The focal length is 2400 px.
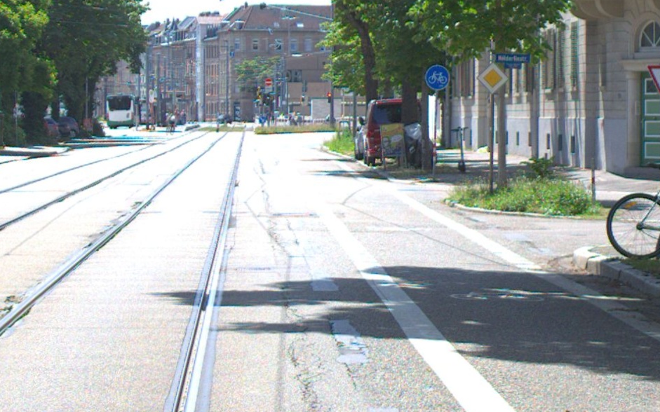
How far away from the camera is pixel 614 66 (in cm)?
6156

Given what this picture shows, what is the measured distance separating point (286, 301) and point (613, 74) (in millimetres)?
44101

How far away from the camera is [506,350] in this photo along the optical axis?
49.2ft

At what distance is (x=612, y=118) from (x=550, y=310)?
4392 cm

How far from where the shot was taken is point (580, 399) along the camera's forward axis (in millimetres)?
12474

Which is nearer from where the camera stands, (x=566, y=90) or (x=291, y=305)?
(x=291, y=305)

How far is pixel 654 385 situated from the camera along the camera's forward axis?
13.3m

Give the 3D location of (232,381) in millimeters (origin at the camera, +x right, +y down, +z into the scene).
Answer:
(-535, 954, 13173)

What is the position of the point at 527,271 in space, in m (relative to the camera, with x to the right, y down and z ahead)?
(1.85, 0.61, 22.61)

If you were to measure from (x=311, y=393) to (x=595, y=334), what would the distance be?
14.1ft

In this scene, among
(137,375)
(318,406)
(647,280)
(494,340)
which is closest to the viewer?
(318,406)

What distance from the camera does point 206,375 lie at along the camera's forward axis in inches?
541

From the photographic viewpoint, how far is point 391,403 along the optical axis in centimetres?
1182

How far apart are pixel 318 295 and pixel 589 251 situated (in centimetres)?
811

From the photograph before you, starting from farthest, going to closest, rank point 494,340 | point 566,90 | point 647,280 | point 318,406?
point 566,90 → point 647,280 → point 494,340 → point 318,406

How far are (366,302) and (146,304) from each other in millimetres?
1672

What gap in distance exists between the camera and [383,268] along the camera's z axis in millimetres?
22266

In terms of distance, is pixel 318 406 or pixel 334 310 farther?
pixel 334 310

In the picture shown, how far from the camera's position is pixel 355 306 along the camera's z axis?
59.1ft

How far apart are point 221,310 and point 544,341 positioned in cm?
328

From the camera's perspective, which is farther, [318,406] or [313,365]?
[313,365]

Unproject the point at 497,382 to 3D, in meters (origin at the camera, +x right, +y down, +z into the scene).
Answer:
(0.91, 0.96, 13.15)

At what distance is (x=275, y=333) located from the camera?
15.9m
